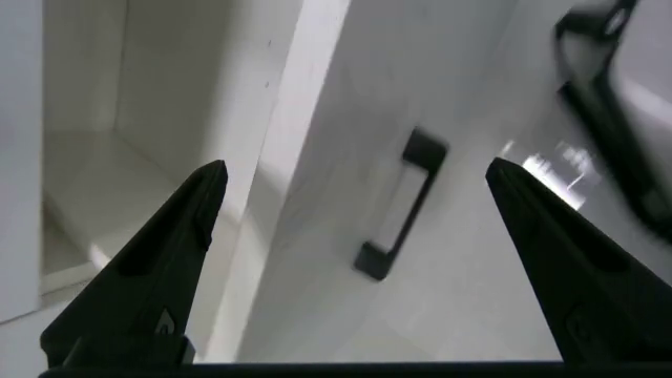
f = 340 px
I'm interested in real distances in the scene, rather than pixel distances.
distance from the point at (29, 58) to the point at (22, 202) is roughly 9.5 centimeters
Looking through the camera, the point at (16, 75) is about 19.9 centimeters away.
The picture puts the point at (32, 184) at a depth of 22.9 centimeters.
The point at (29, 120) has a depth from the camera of 21.3 centimeters.
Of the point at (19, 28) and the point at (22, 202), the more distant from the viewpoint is the point at (22, 202).
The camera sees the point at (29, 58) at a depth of 19.9 centimeters.
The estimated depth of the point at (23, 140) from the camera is 21.5 centimeters.
